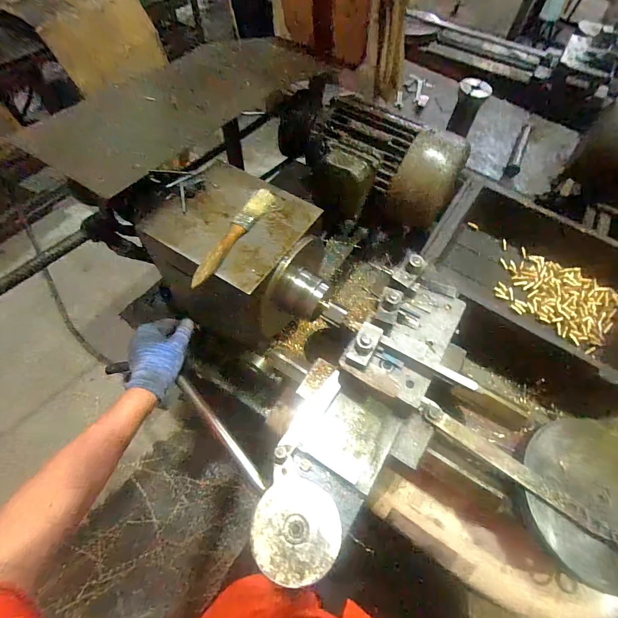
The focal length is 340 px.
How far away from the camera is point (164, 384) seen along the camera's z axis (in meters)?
0.43

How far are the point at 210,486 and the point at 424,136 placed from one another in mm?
1213

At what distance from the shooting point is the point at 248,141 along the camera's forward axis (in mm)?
2079

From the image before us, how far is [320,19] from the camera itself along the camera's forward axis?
68.0cm

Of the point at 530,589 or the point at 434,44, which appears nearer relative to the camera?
the point at 530,589

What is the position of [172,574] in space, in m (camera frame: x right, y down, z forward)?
(-0.424, 0.824, 1.053)

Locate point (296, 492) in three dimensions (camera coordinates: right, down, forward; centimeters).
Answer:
(-1.5, 21.0, 38.9)

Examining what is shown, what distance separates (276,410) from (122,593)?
943 mm

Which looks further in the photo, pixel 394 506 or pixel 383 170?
pixel 383 170

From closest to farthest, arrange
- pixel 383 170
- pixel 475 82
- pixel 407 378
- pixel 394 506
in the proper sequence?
pixel 407 378 < pixel 394 506 < pixel 383 170 < pixel 475 82

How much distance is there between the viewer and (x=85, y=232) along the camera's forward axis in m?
0.50

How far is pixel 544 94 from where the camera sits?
3.020ft

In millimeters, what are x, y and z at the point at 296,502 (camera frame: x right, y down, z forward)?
(-14, 218, 382)

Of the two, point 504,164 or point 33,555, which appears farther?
point 504,164

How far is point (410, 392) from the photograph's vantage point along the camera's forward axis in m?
0.42

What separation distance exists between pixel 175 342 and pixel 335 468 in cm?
26.0

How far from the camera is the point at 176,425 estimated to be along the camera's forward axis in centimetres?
126.9

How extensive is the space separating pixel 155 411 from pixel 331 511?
3.661 feet

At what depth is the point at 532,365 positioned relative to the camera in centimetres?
58.8

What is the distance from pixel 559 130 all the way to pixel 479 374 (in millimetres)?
665

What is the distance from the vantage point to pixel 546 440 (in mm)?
452

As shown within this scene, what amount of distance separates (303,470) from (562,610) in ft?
1.31

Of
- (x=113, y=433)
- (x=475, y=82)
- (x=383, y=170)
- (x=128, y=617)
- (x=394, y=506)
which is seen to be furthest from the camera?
(x=128, y=617)
